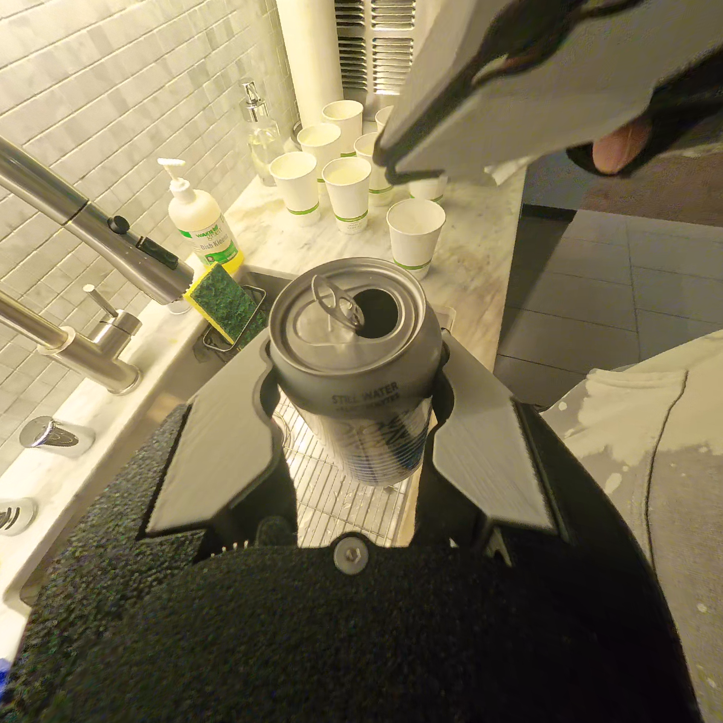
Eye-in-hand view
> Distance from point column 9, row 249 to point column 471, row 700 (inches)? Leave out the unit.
23.3
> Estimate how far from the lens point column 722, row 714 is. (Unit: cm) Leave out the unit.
12.4
